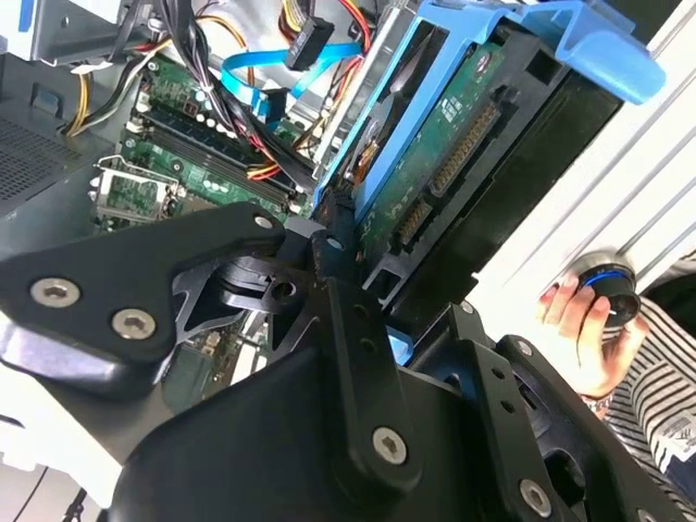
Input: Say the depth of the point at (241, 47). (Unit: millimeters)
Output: Depth: 332 mm.
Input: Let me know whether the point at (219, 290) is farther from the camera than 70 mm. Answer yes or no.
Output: Yes
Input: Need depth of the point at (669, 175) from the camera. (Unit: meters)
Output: Around 0.401 m.
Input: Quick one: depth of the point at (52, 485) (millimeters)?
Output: 1284 mm or so.
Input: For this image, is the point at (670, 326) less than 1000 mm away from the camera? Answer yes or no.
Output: Yes
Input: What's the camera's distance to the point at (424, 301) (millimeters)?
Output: Looks like 126 mm.
